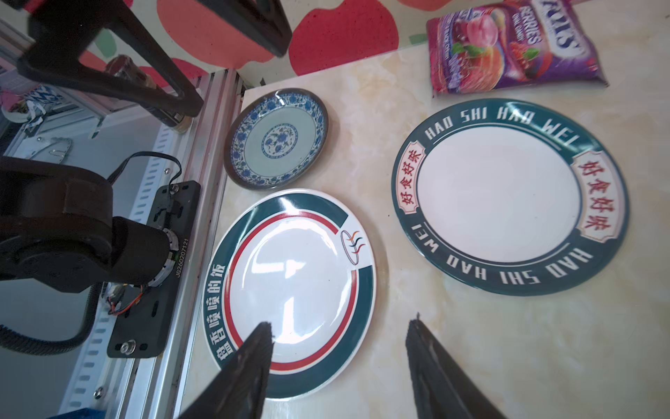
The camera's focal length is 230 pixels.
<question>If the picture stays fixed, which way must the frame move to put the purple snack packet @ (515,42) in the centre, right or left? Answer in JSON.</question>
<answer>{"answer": "right"}</answer>
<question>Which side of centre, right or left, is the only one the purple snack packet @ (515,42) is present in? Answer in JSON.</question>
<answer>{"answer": "right"}</answer>
